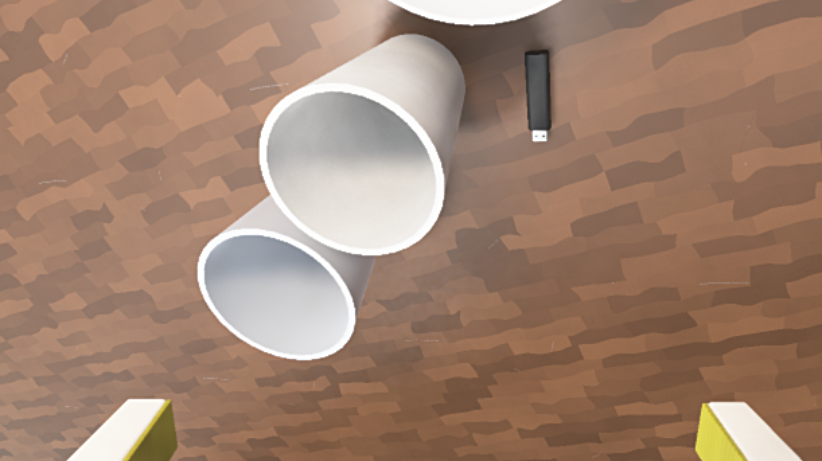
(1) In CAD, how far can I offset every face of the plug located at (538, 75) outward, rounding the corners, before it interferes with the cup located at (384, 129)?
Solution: approx. 32 mm
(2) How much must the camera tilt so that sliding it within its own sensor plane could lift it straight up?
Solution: approx. 52 deg
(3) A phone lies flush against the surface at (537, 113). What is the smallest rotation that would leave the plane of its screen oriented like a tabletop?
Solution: approx. 1 deg
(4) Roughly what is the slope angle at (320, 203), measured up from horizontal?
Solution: approx. 83 deg
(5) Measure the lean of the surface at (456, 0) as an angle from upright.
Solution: approx. 15 deg
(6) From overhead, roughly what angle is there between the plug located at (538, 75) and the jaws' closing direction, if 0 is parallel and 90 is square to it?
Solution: approx. 82 deg
